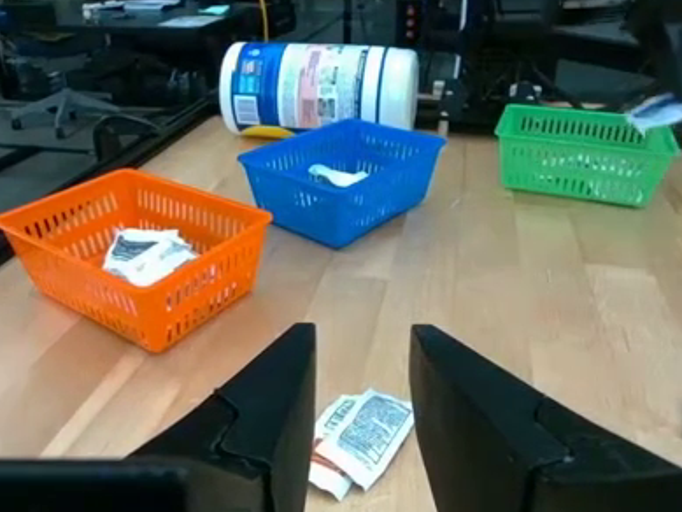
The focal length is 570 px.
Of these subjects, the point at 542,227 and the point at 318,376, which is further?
the point at 542,227

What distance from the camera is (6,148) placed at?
8.604 ft

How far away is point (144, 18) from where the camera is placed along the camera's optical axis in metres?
1.929

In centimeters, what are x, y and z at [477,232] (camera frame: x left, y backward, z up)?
(-11.3, -48.1, 2.0)

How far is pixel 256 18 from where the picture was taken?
2.091m

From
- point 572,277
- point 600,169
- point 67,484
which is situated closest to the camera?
point 67,484

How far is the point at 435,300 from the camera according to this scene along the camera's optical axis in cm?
39.0

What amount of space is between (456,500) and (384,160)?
1.553ft

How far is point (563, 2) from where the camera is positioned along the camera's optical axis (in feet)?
1.453

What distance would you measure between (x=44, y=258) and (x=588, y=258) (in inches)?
15.35

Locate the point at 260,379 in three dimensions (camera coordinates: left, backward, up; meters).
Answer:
(0.011, -0.079, -0.017)

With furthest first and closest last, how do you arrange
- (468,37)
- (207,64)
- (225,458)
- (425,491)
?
(207,64) → (468,37) → (425,491) → (225,458)

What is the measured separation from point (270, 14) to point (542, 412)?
2.497 meters

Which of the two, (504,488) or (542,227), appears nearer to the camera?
(504,488)

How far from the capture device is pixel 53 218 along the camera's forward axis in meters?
0.395

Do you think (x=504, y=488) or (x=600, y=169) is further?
(x=600, y=169)

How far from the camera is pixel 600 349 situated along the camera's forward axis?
0.348m

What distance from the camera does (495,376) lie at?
8.2 centimetres

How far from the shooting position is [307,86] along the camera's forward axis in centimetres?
59.6

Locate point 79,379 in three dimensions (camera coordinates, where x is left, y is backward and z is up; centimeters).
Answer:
(14.9, -31.5, -7.0)

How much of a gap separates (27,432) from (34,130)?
3122mm

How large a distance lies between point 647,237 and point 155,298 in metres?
0.396

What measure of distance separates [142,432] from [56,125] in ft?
10.075
